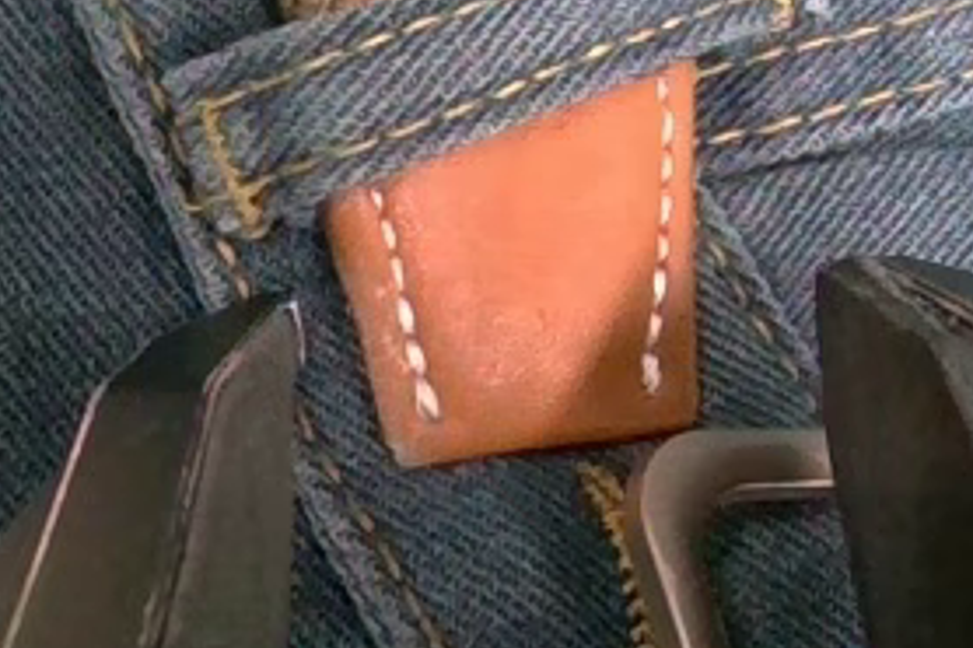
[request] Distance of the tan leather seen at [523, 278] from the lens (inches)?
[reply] 3.9 in
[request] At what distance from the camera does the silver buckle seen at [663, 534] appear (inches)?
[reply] 3.5 in
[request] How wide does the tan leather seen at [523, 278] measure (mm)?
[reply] 25 mm
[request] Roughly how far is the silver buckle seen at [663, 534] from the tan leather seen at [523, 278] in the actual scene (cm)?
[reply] 2.1 cm
